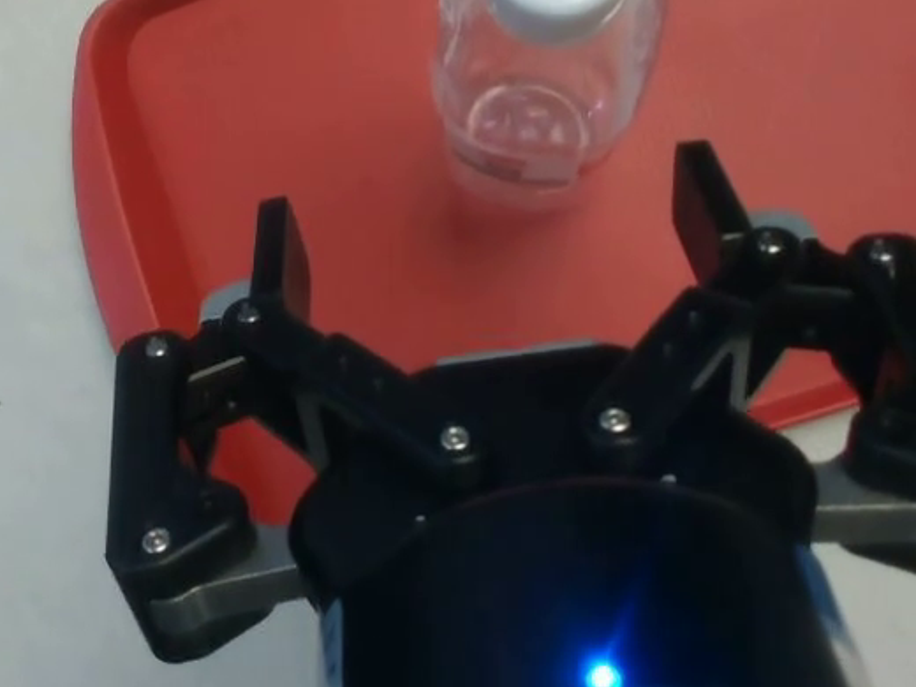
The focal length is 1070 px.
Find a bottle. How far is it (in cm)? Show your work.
Location: (546, 62)
Edges: (437, 44), (653, 63)
Size in pixels = sqrt((653 - 437)^2 + (63 - 44)^2) = 217 px
Real size: about 5.6 cm
Depth = focal length * real size / size in pixels = 1070 * 5.6 / 217 = 27.6 cm
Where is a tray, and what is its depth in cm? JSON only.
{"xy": [194, 99], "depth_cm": 47.0}
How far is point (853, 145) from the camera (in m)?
0.436
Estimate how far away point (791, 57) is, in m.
0.439
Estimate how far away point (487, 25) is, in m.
0.253
